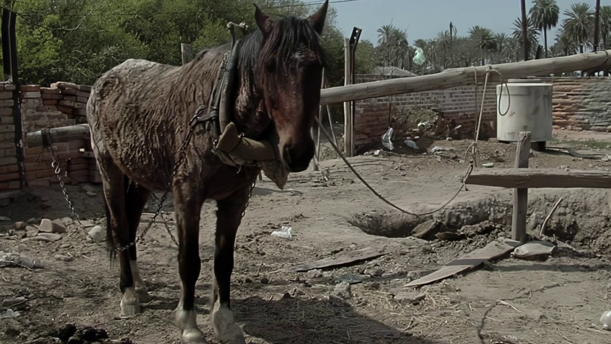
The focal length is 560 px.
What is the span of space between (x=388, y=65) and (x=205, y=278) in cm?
3482

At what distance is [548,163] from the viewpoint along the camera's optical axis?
12.5m

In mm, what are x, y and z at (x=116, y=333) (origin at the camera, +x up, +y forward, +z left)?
(-1132, 3929, 1325)

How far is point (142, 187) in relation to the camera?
4794 millimetres

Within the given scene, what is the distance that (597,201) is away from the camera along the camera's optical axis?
25.4ft

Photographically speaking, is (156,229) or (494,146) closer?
(156,229)

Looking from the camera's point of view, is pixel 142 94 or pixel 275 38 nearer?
pixel 275 38

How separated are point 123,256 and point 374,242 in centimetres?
298

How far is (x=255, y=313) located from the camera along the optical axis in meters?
4.32

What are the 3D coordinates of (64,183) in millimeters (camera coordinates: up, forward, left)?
(-170, 8087, 3487)

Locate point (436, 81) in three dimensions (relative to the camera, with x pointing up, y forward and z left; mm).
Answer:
(994, 6064, -1439)

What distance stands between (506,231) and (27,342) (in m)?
5.66

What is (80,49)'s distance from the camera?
2323 centimetres

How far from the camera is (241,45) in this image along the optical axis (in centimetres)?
342

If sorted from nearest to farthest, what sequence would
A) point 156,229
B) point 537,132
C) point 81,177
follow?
1. point 156,229
2. point 81,177
3. point 537,132

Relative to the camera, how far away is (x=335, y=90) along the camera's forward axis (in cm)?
602

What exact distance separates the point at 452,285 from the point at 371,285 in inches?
29.4

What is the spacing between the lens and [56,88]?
8.14 metres

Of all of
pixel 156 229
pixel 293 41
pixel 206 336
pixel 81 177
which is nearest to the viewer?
pixel 293 41

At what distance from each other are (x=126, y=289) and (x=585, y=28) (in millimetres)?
51289

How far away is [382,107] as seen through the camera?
1421 centimetres

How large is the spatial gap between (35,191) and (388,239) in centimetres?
483

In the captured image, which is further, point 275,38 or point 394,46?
point 394,46
